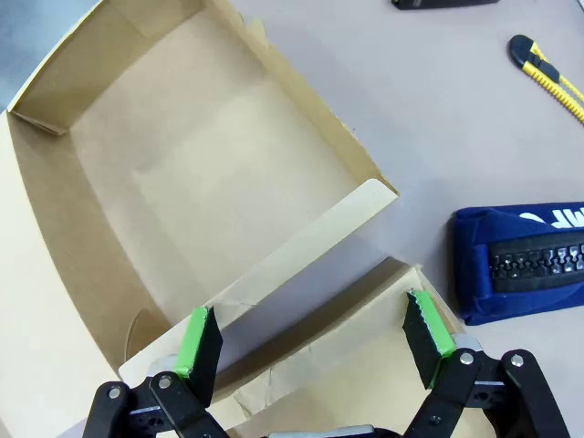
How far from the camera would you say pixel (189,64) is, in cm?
26.1cm
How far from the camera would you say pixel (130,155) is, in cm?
26.1cm
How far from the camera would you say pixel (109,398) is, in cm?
7.9cm
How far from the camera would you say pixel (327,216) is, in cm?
14.9cm
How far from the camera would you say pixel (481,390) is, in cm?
8.1cm
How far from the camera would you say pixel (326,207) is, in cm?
23.6cm
